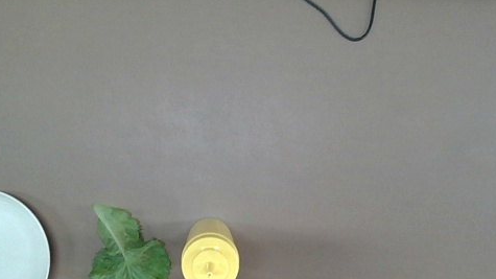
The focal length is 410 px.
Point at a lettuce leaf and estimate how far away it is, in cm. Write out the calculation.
Location: (128, 264)
Edges: (94, 259), (170, 263)
Apparent size = √((170 - 94)² + (263 - 259)²) = 76 px
Physical size ≈ 11.1 cm
Depth = focal length · physical size / apparent size = 410 · 11.1 / 76 = 59.9 cm
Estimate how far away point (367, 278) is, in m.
0.592
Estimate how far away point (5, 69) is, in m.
0.578
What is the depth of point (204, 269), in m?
0.415
